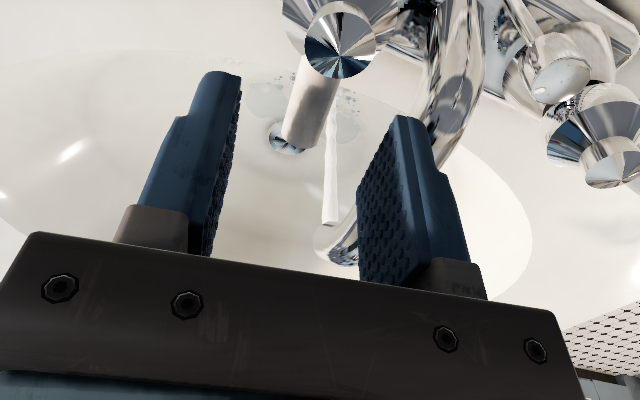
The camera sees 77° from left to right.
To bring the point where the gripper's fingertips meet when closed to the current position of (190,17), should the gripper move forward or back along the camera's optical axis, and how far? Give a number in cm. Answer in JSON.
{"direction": "forward", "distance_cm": 4.7}

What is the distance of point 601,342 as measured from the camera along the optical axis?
2800 mm

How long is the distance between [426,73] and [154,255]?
11.4 centimetres

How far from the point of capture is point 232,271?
0.217 ft

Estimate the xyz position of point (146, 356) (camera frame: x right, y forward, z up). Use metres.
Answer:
(-0.024, 0.055, -0.022)

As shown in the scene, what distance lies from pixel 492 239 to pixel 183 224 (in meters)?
0.335

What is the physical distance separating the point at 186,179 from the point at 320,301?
0.039 metres

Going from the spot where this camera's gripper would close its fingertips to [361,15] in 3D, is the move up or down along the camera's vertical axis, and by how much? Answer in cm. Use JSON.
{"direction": "up", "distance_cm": 2.6}

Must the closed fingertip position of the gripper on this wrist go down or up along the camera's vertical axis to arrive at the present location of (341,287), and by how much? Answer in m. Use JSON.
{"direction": "down", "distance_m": 0.034}

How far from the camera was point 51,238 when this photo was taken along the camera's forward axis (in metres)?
0.062

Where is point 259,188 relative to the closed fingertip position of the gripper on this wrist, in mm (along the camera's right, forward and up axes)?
(-62, 307, -6)

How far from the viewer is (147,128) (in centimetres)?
35.7

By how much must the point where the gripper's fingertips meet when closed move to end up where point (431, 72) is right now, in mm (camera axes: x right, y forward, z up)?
(43, 9, 25)

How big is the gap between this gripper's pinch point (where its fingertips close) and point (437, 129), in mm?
45

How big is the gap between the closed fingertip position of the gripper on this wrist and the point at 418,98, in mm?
44

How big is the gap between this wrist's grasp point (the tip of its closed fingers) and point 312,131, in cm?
0.5

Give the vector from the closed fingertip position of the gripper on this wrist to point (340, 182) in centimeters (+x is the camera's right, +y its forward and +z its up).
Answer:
(2.7, 30.7, 0.0)

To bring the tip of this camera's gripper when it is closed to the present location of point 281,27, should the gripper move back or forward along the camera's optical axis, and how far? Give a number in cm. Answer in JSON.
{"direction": "forward", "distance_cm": 5.0}

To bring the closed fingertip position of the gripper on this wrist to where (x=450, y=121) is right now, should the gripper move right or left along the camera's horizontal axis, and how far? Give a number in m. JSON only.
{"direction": "right", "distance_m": 0.049}

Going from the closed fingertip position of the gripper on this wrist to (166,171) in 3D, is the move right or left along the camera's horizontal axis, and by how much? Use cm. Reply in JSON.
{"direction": "left", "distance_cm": 2.8}
